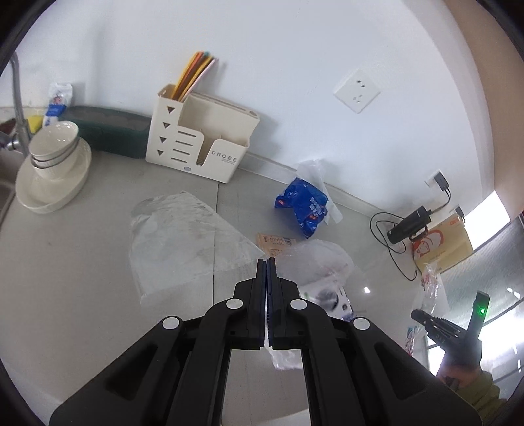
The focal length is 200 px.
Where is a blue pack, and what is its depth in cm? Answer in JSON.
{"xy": [308, 202], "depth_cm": 46.0}
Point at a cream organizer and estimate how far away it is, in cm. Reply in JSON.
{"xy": [202, 135], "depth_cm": 35.3}
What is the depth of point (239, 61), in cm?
30.8
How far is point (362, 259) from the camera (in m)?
0.592
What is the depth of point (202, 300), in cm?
30.2
